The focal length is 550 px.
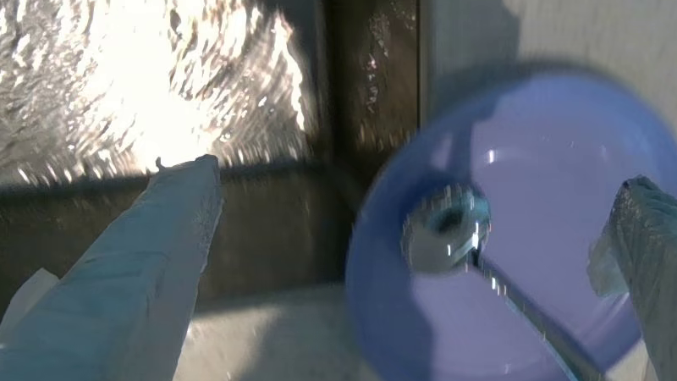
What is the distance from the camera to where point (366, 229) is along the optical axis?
10.89 inches

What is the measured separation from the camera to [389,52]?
0.32 m

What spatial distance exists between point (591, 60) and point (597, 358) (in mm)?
176

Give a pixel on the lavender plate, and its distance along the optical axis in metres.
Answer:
[556, 157], 0.300 metres

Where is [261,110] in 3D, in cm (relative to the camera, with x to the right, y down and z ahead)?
(-6.6, -7.0, 48.5)

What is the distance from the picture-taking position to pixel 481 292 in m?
0.32

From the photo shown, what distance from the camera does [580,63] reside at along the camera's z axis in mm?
288

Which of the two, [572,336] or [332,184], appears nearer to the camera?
[572,336]

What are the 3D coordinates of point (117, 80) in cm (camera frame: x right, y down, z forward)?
(-18.3, -9.0, 46.5)

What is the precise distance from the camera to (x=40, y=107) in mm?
461

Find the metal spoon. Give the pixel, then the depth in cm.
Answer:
(446, 229), 28.9 cm

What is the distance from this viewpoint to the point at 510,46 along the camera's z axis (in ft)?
0.92

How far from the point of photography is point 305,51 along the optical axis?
0.48 meters

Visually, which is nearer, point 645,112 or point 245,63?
point 645,112

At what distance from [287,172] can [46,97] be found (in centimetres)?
20.4

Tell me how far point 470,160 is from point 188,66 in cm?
27.9

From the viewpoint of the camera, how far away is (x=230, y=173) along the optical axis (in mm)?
485

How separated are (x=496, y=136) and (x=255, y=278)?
0.542 feet

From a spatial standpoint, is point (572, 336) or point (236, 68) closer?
point (572, 336)
